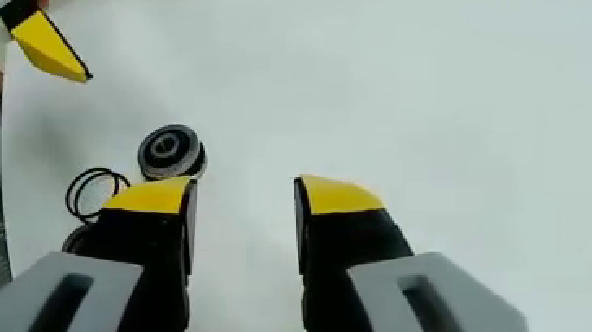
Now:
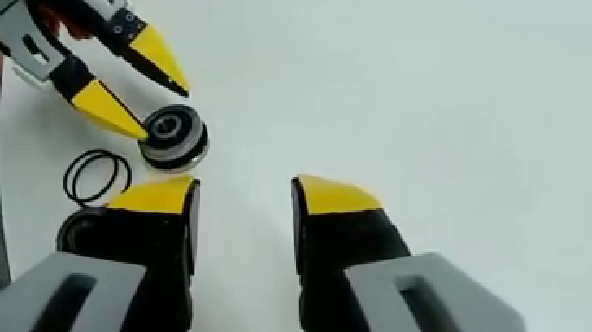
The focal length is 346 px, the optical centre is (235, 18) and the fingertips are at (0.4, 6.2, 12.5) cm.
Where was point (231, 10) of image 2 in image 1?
[227, 29]
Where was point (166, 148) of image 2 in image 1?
[165, 167]
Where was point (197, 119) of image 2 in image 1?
[195, 139]
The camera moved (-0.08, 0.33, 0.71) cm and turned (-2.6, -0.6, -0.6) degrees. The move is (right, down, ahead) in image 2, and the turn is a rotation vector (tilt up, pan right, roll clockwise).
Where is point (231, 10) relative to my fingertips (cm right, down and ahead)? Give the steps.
Match in image 1: (227, 29)
Lens distortion: small
With the camera's turn undone = (227, 29) rotated by (2.6, 0.6, 0.6) degrees = (231, 13)
Disparity in y = 13 − 10 = 3 px, too small to triangulate
Estimated depth ≈ 33.7 cm
Right of the camera = (x − centre x) × depth / focal length = (231 − 235) × 33.7 / 346 = -0.4 cm
Down from the camera = (y − centre y) × depth / focal length = (10 − 18) × 33.7 / 346 = -0.8 cm
Offset = (right, down, depth) − fingertips = (-0.4, -0.8, 33.7) − (0.4, 6.2, 12.5) = (-0.8, -7.0, 21.2) cm
Between the fingers? no
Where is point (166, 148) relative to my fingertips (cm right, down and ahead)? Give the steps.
Match in image 1: (165, 167)
Lens distortion: too large to triangulate
Estimated depth ≈ 18.4 cm
Right of the camera ≈ -3.9 cm
Down from the camera ≈ 7.4 cm
Offset = (right, down, depth) − fingertips = (-3.9, 7.4, 18.4) − (0.4, 6.2, 12.5) = (-4.3, 1.2, 5.9) cm
Between the fingers? no
